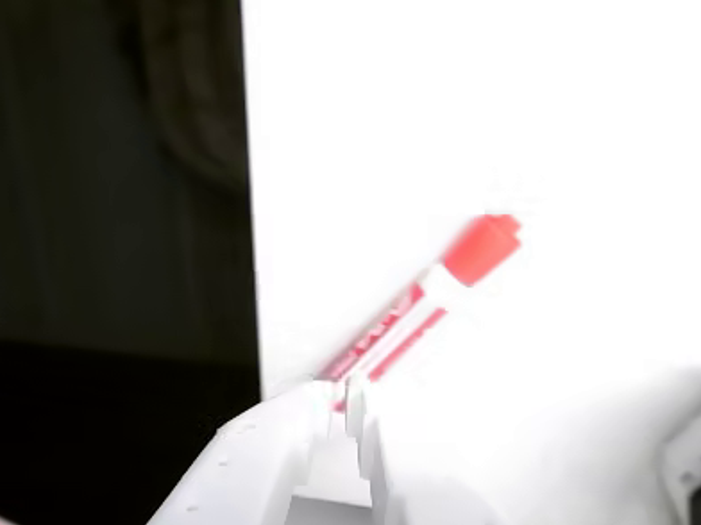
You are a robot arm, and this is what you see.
1. Would the surface at (413, 0) be more than 420 mm from the camera in this shot? (yes/no)
No
2. Measure the surface at (617, 97) to the surface at (660, 38), straight line. Report lengths in mm. A rough figure will do.
About 23 mm
3. Please determine how far apart the surface at (413, 0) and the surface at (607, 38) are. Report lengths in mm. A rough figure will do.
About 70 mm
4. Report the depth value at the surface at (660, 38). Report lengths in mm. A rough figure will do.
About 229 mm
5. From where this photo was taken, how far away is the surface at (607, 38) (mm)? A rough figure will do.
About 232 mm
